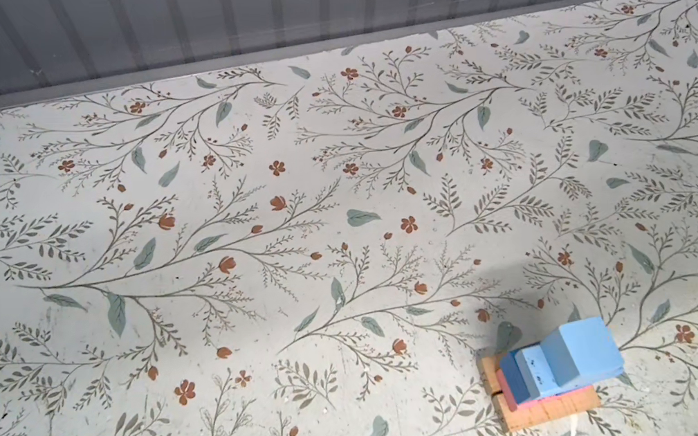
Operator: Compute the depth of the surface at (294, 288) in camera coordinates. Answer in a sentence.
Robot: It's about 41.0 cm away.
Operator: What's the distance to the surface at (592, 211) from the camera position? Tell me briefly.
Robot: About 45.9 cm from the camera.
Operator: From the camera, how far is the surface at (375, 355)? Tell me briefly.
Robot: Close to 38.4 cm.
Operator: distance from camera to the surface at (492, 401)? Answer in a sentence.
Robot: It's roughly 36.9 cm from the lens.
